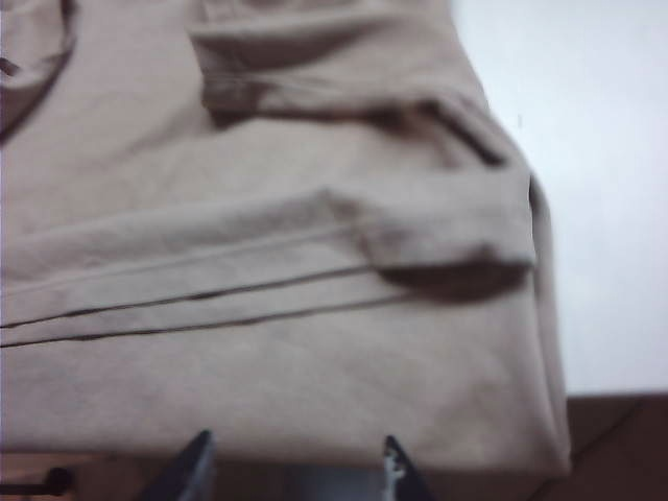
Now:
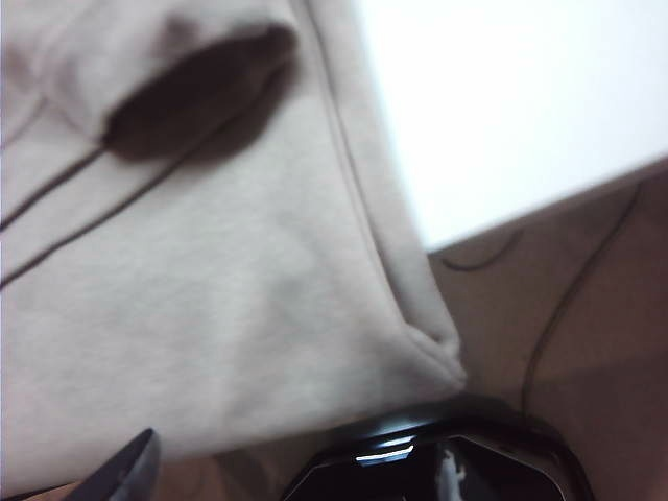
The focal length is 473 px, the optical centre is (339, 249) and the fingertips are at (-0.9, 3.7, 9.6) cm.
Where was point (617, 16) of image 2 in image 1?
out of view
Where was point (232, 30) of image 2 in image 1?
[513, 261]
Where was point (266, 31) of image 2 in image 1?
[525, 264]
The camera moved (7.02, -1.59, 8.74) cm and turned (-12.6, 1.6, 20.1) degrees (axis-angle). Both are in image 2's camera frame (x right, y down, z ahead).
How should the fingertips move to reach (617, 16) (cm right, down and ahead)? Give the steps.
Same point in image 1: out of view, so can't triangulate
Depth by eye ≈ 8.7 cm
Right of the camera = (x − centre x) × depth ÷ focal length = (617 − 339) × 8.7 ÷ 473 = 5.1 cm
Down from the camera = (y − centre y) × depth ÷ focal length = (16 − 249) × 8.7 ÷ 473 = -4.3 cm
From the fingertips = (right, down, depth) − fingertips = (5.1, -4.3, 8.7) − (-0.9, 3.7, 9.6) = (6.0, -8.0, -0.9) cm
Between the fingers? no
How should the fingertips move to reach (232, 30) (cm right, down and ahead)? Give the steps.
Same point in image 1: (513, 261)
Lens distortion: small
Corrected for the turn = (513, 261) rotated by (12.6, -1.6, -20.1) degrees = (479, 98)
Parallax in x = 479 − 232 = 247 px
Pixels from centre = 479 − 339 = 140 px
Depth = (focal length × move right − pixels from centre × move ahead) ÷ parallax = (473 × 7.02 − 140 × 8.74) ÷ 247 = (3320.46 − 1223.6) ÷ 247 = 2096.86 ÷ 247 = 8.5 cm
Right of the camera = (x − centre x) × depth ÷ focal length = (232 − 339) × 8.5 ÷ 473 = -1.9 cm
Down from the camera = (y − centre y) × depth ÷ focal length = (30 − 249) × 8.5 ÷ 473 = -3.9 cm
From the fingertips = (right, down, depth) − fingertips = (-1.9, -3.9, 8.5) − (-0.9, 3.7, 9.6) = (-1.0, -7.6, -1.1) cm
Between the fingers? no
